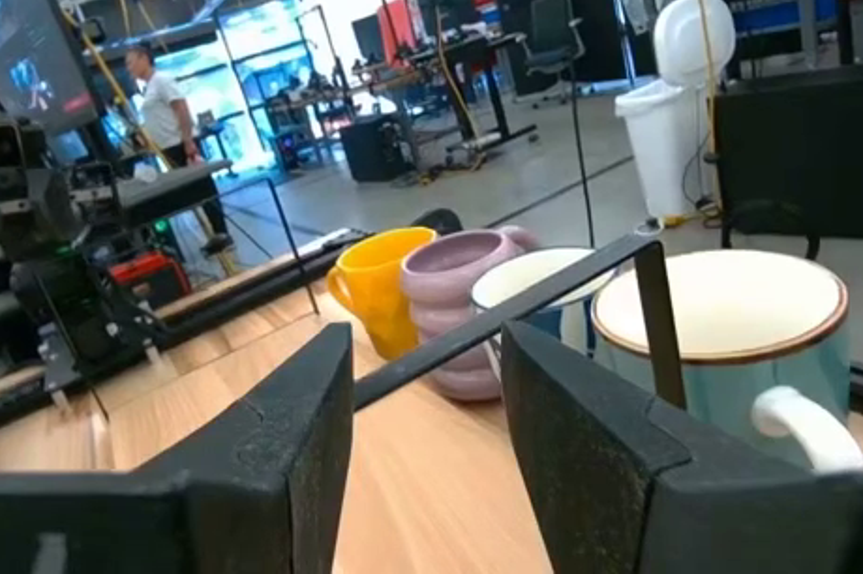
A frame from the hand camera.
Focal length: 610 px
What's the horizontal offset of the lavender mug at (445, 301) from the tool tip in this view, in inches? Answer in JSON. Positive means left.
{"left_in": -1.4}
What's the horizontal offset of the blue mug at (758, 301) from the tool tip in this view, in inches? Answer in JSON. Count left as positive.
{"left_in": -5.8}
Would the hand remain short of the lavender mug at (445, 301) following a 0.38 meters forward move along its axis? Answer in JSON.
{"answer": false}
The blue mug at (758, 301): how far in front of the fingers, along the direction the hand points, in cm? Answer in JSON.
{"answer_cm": 12.9}
